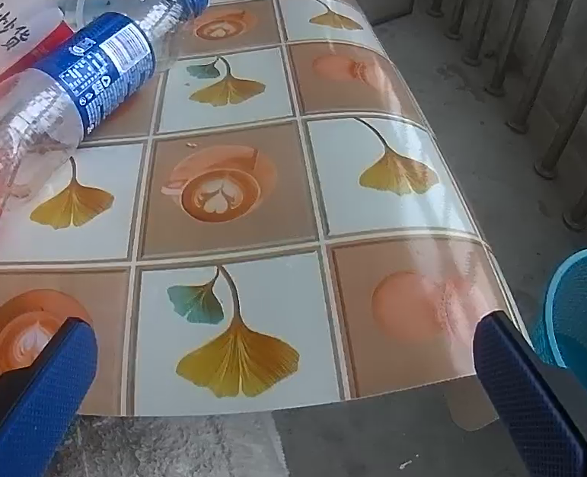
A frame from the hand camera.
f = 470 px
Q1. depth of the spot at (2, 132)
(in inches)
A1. 8.6

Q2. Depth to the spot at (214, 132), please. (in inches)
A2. 11.5

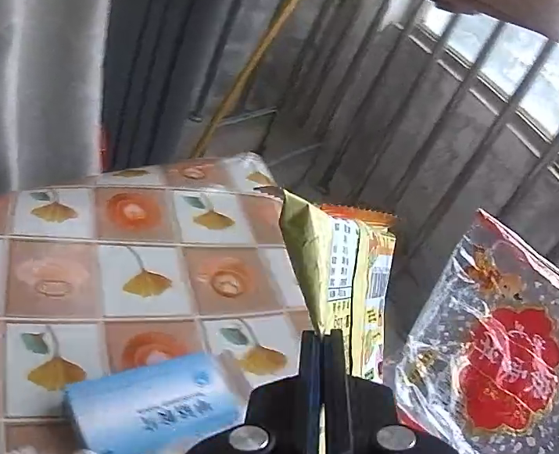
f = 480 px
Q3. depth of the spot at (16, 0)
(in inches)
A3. 23.4

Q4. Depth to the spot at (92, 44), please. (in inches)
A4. 28.6

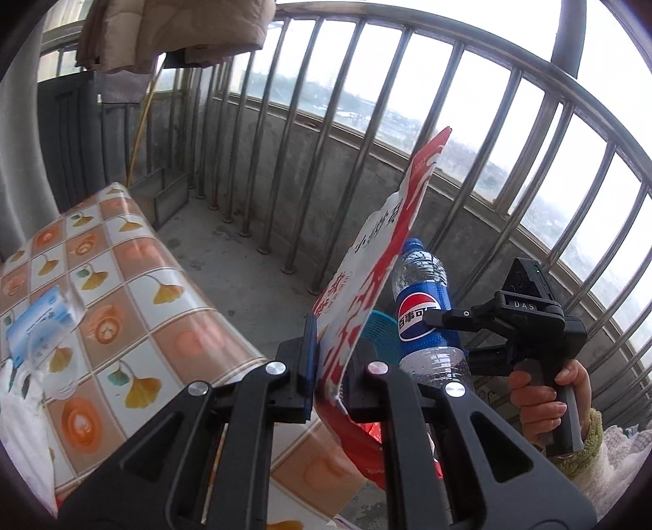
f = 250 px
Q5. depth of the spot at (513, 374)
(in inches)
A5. 7.8

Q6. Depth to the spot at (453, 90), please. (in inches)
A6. 17.8

